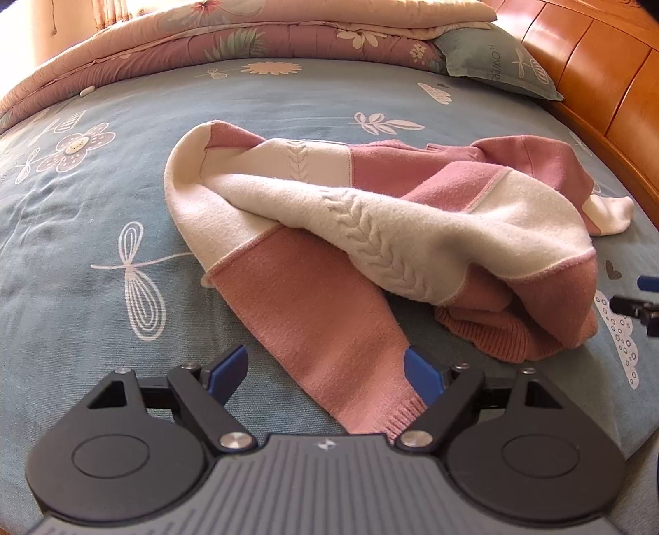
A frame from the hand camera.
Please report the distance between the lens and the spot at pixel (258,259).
Around 22.0 cm

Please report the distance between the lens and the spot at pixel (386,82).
Around 59.3 cm

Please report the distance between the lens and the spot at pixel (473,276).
Around 18.3 cm

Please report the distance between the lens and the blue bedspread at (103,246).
Around 24.9 cm

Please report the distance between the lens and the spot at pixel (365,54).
Around 71.0 cm

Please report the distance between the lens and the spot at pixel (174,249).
Around 25.6 cm

